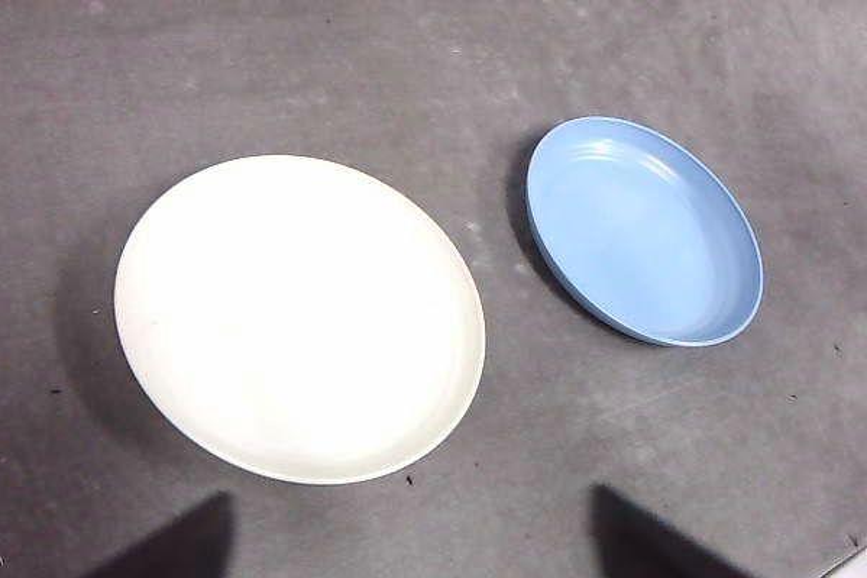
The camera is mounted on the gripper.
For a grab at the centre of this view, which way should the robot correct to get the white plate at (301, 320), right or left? left
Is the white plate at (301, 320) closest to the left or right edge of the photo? left
